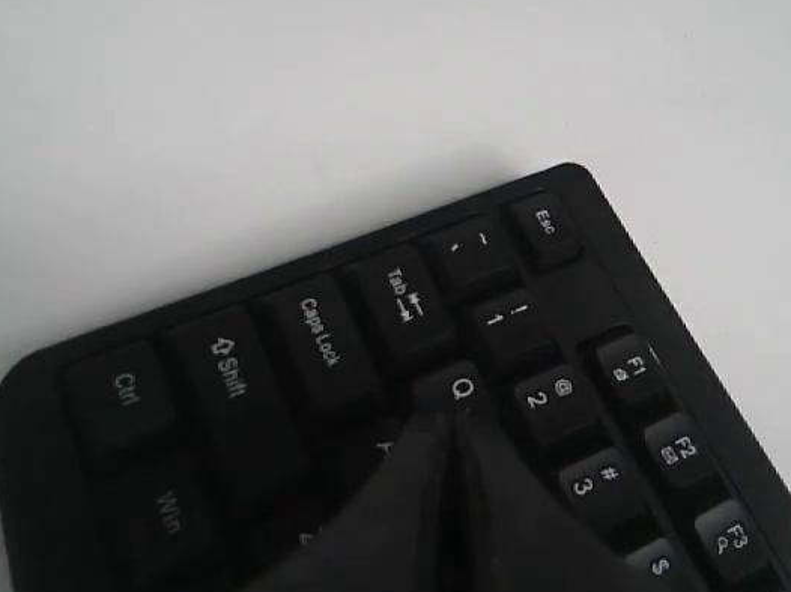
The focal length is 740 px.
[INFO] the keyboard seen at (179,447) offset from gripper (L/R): Left: 0.05 m
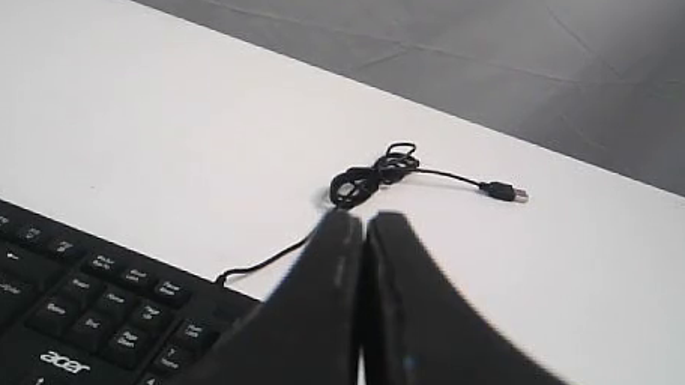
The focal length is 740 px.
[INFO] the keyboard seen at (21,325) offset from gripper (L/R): Left: 0.15 m
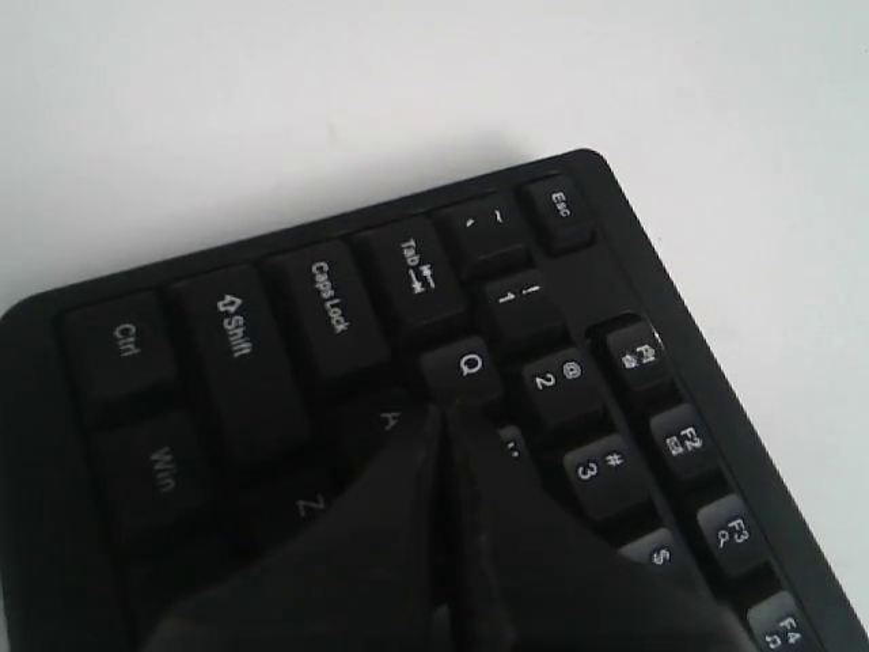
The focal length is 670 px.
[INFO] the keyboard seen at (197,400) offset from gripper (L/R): Left: 0.04 m
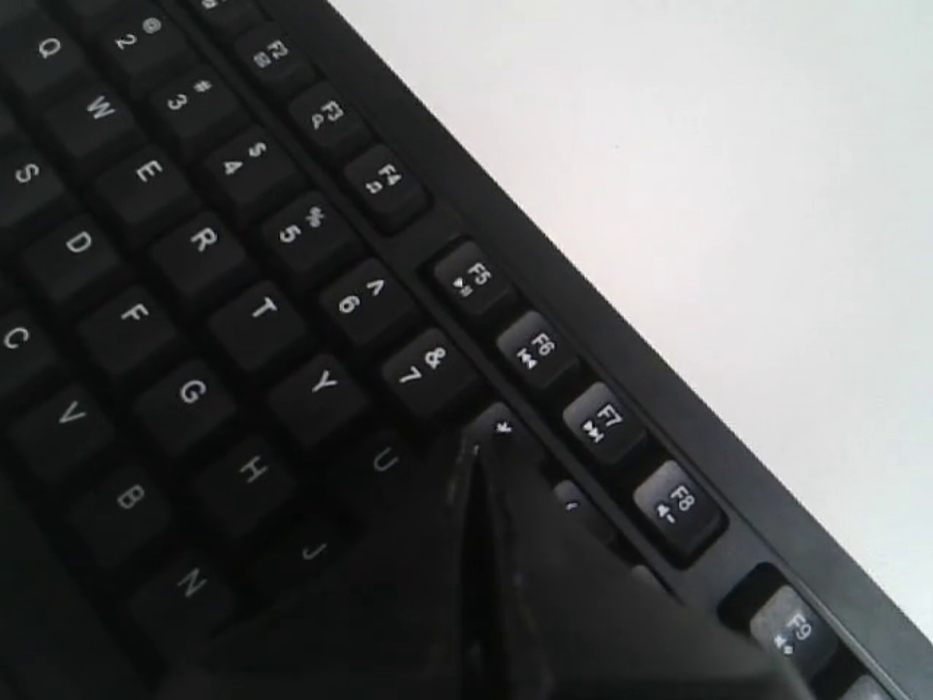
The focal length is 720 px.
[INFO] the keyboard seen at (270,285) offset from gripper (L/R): Left: 0.04 m
